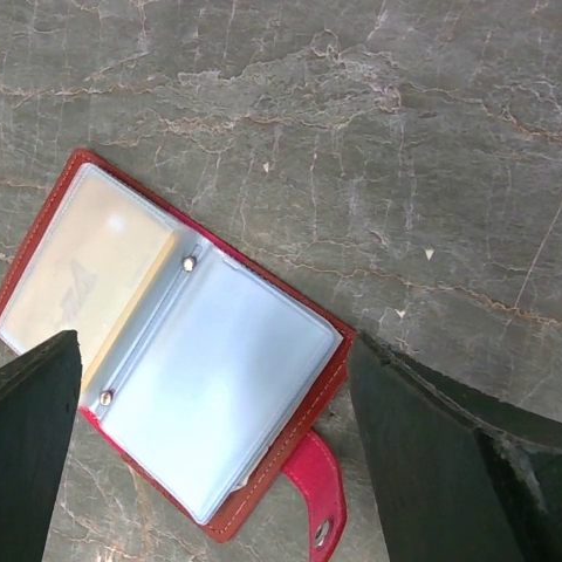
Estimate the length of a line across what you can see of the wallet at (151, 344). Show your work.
Actual size ≈ 17.5 cm
Edges: (18, 253), (339, 472)
Size in the image = √((339 - 18)² + (472 - 253)²) = 389 px
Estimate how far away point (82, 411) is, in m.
0.23
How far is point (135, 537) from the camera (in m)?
0.23
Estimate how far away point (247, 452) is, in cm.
19.5
